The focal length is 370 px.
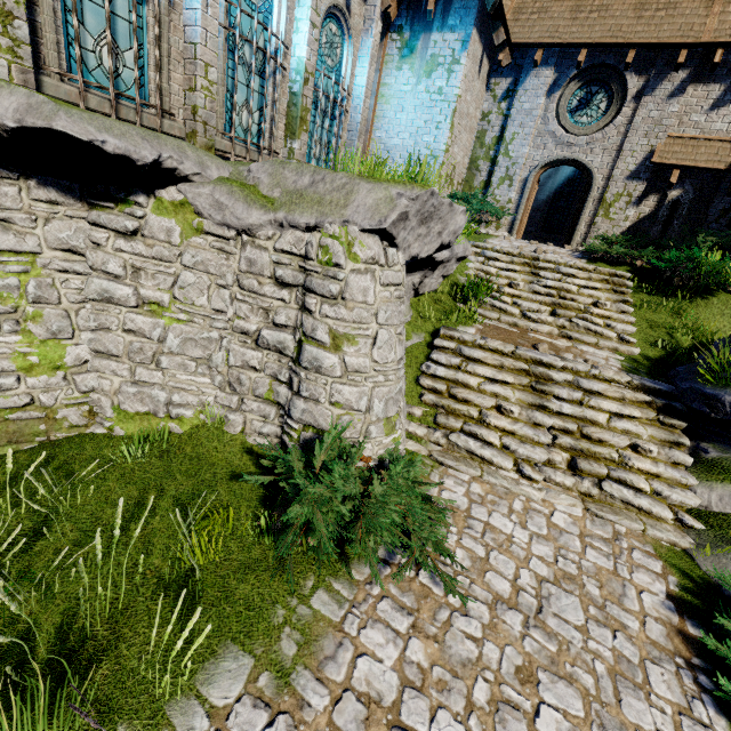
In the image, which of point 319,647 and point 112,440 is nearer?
point 319,647

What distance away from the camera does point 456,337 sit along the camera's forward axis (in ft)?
26.5

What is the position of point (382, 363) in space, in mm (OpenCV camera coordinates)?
(231, -24, 5102)

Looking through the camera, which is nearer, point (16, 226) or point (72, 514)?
point (72, 514)

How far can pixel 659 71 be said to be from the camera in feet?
36.3

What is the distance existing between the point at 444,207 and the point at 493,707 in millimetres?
6027

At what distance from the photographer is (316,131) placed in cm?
1026

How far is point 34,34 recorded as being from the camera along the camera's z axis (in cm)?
507

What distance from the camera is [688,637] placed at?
14.5 feet

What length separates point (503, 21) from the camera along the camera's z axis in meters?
11.0

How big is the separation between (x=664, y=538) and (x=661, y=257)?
8.22 m

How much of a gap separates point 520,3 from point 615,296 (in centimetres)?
1111

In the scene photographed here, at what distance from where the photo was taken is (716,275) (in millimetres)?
9062

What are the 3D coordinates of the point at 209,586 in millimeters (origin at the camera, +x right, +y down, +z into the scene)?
(-1569, 2224, 3678)

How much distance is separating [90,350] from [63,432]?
1257 millimetres

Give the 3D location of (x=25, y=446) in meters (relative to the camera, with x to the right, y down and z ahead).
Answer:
(-4.72, 1.12, 5.08)

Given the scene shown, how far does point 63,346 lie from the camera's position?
16.7 ft

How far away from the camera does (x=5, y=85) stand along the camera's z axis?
3.84 m

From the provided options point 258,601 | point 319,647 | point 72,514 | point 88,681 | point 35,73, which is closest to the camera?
point 88,681

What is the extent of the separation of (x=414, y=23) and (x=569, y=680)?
617 inches

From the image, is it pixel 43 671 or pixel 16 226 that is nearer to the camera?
pixel 43 671

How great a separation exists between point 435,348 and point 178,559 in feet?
20.0

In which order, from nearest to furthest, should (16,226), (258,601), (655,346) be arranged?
(258,601)
(16,226)
(655,346)
